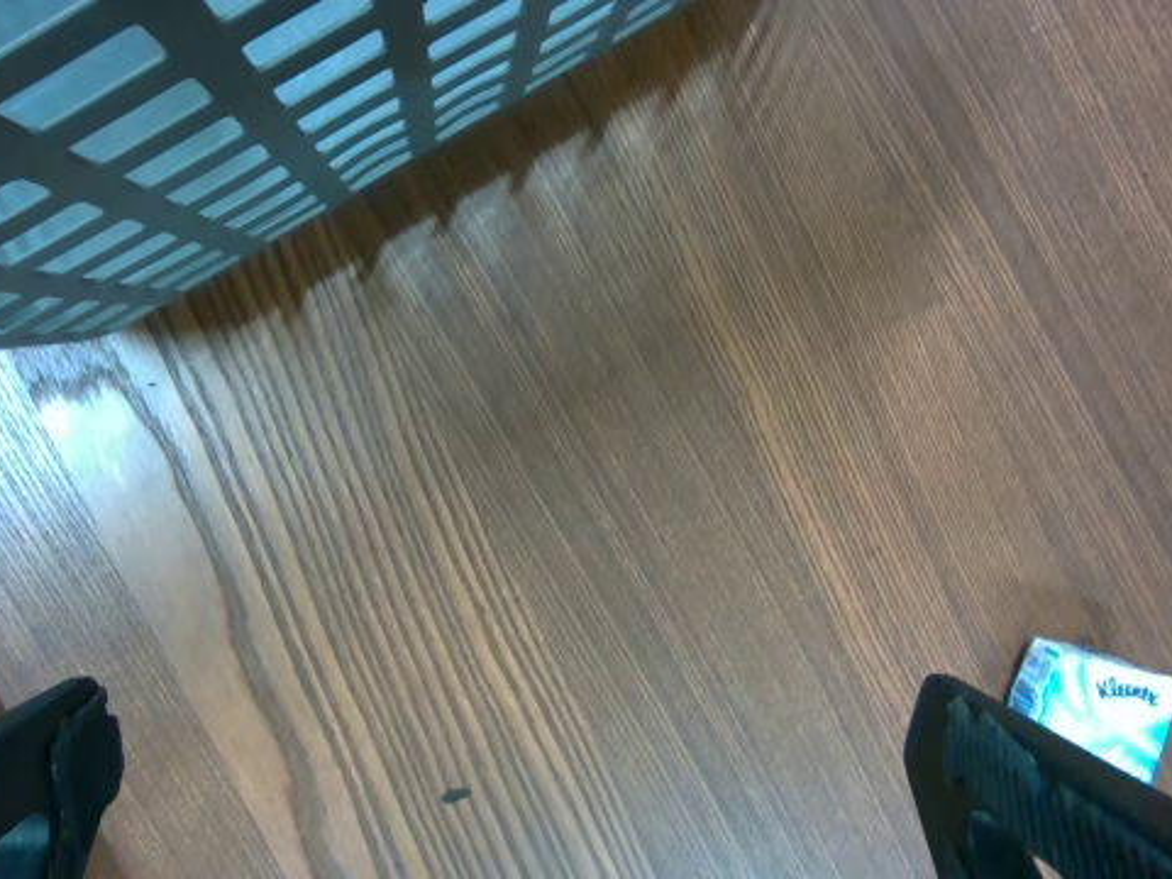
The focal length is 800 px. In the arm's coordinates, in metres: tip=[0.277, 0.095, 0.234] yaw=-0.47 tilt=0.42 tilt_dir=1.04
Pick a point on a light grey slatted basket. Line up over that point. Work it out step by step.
Light grey slatted basket: at (15, 159)
Spot straight below the gripper: (496, 501)
Offset right in the image ≈ -0.085 m
Offset up in the image ≈ 0.080 m
Image right, in the arm's axes = (cos(yaw), sin(yaw)) = (cos(-0.47), sin(-0.47)) = (0.892, -0.453)
Image up, in the arm's axes = (-sin(yaw), cos(yaw)) = (0.453, 0.892)
Move = offset right × image right + offset up × image up = -0.085 × (0.892, -0.453) + 0.080 × (0.453, 0.892) = (-0.040, 0.110) m
New position = tip + move = (0.277, 0.095) + (-0.040, 0.110) = (0.237, 0.205) m
Length of the move = √((-0.040)² + 0.110²) = 0.117 m
Already lined up (within 0.02 m)? 0.117 ≥ 0.02, so no
